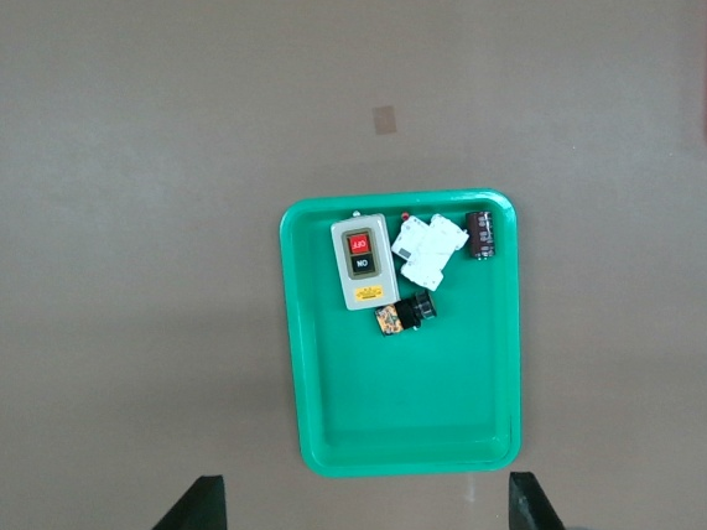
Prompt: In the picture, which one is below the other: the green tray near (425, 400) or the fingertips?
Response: the fingertips

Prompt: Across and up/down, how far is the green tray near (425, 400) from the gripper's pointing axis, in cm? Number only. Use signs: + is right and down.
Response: 4.1, 9.8

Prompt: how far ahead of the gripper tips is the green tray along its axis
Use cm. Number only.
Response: 42.2

